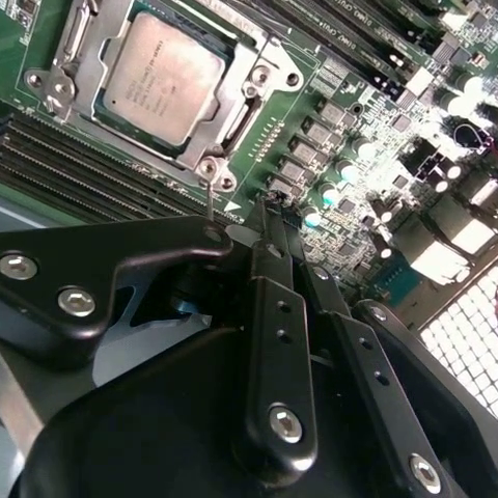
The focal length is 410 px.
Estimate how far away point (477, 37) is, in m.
0.166
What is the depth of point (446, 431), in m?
0.089
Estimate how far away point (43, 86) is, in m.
0.174
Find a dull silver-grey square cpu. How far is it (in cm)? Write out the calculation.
Pixel: (164, 83)
Endpoints: (118, 56), (215, 110)
Size in the image = √((215 - 118)² + (110 - 56)²) = 111 px
Real size ≈ 4.4 cm
Depth = focal length × real size / size in the image = 410 × 4.4 / 111 = 16.3 cm
